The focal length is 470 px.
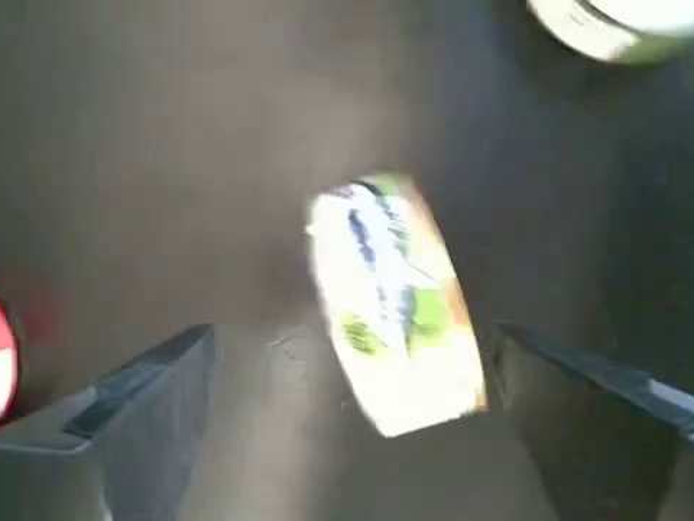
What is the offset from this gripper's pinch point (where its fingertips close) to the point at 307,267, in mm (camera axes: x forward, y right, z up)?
(101, -20, 16)

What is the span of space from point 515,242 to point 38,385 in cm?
23.2

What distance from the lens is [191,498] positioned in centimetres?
21.5

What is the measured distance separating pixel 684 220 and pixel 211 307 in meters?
0.212

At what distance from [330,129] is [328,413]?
0.421 feet

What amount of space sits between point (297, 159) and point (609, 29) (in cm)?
12.9

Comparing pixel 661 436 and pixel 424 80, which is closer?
pixel 661 436

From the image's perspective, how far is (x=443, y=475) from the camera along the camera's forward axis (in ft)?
0.710

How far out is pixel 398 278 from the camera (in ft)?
0.436

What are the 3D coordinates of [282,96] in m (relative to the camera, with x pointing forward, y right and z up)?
(0.207, -0.029, 0.073)

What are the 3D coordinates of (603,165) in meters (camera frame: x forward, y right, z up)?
(0.211, 0.111, 0.041)

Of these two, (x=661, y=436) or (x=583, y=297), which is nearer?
(x=661, y=436)

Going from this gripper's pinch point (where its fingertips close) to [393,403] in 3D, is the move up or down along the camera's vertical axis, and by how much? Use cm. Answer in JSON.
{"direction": "down", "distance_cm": 2.3}

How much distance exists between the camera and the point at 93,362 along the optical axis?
21.2cm

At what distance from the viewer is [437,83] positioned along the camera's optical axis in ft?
0.683

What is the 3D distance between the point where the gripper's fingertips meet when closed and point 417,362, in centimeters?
3.2

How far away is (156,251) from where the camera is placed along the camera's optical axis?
210mm

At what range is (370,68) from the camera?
0.681ft

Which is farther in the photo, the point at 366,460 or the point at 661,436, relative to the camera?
the point at 366,460

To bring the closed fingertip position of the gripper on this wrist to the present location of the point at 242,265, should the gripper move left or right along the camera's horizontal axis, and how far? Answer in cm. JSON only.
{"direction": "left", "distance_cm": 5.0}

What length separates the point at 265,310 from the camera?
0.212 m

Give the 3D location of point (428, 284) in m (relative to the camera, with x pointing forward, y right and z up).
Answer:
(0.133, 0.022, -0.007)

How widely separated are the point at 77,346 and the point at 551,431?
8.13 inches

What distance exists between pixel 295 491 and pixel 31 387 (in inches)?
5.34

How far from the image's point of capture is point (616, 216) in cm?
21.2
